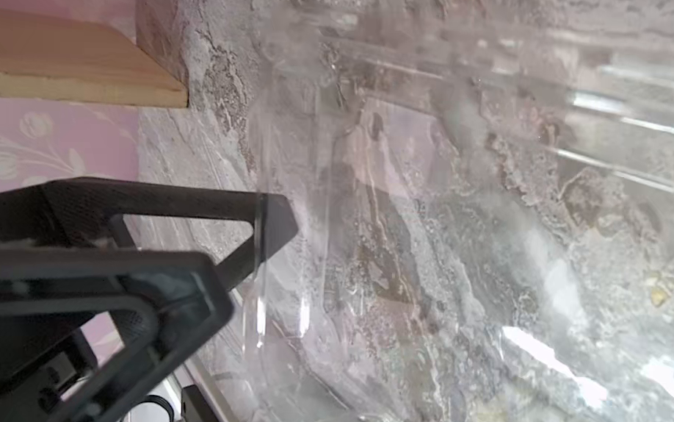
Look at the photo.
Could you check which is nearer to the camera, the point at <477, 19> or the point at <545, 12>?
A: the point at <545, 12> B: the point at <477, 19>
A
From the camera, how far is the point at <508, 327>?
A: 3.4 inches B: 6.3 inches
B
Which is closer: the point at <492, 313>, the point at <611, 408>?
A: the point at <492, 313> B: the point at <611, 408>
B
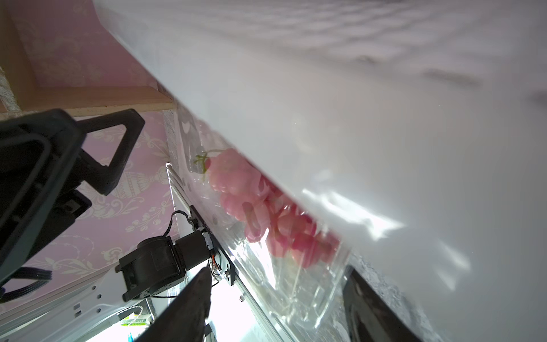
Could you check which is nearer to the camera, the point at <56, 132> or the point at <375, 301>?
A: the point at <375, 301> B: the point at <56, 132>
A
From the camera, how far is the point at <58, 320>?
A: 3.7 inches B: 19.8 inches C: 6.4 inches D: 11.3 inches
D
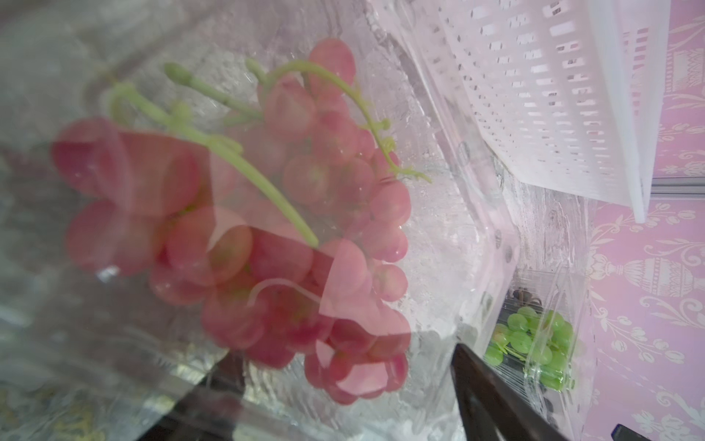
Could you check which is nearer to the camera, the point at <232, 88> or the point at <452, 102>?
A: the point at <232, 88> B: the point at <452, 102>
A
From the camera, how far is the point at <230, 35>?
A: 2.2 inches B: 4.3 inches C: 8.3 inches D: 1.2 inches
B
